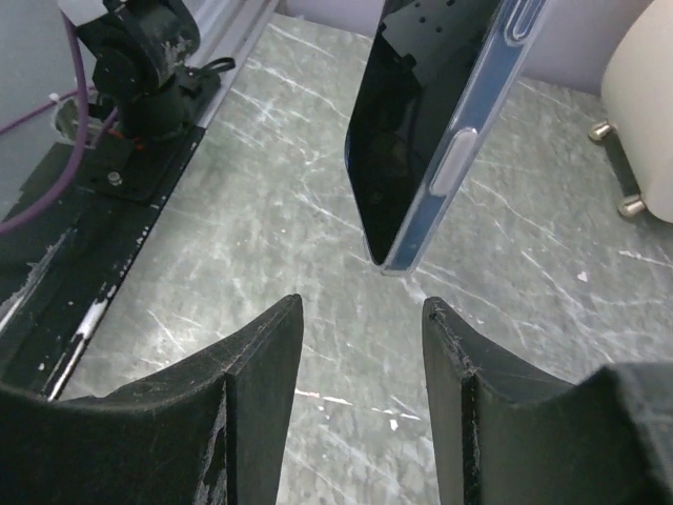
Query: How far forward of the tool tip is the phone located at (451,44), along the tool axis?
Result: The phone located at (451,44) is 22mm ahead.
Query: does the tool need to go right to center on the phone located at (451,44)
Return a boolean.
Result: true
